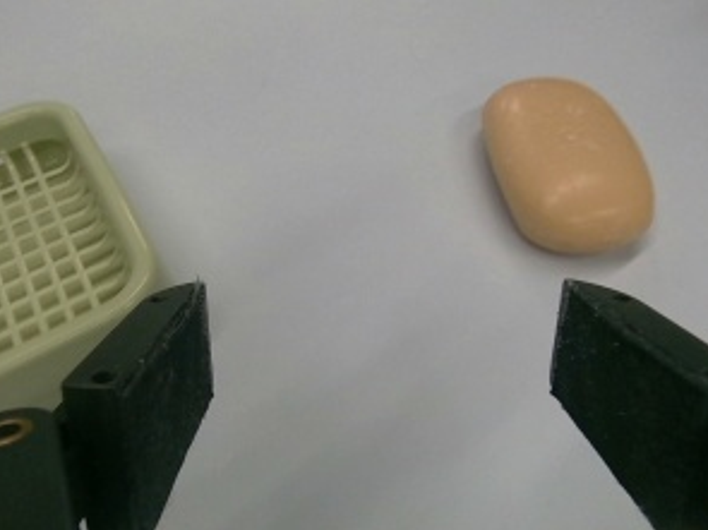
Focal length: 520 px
Input: Locate the soap with one point.
Output: (570, 166)
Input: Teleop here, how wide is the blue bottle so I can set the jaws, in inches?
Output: The camera can't see the blue bottle from here.
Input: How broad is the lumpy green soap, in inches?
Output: I can't find the lumpy green soap in this picture.
